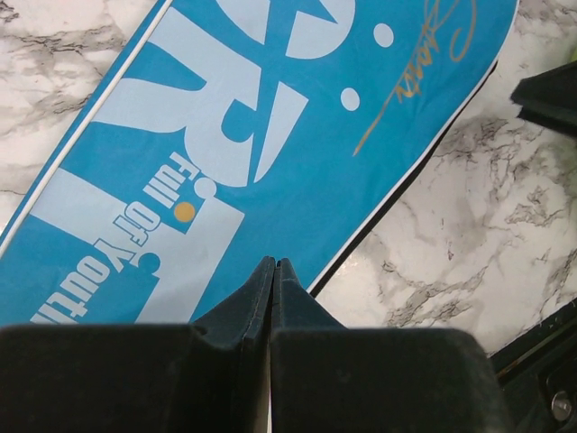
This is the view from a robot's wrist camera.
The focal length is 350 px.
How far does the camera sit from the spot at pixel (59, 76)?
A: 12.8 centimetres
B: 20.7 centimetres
B: 20.7 centimetres
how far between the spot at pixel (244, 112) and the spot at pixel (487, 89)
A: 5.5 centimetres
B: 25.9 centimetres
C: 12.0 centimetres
B: 25.9 centimetres
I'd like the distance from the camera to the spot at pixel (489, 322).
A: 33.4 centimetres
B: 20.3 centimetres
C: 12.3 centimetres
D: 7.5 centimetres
A: 33.4 centimetres
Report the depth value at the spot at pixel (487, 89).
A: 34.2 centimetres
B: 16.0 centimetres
A: 34.2 centimetres
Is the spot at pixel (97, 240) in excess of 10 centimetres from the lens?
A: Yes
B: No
A: Yes
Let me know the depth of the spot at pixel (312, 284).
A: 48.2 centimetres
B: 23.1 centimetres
B: 23.1 centimetres
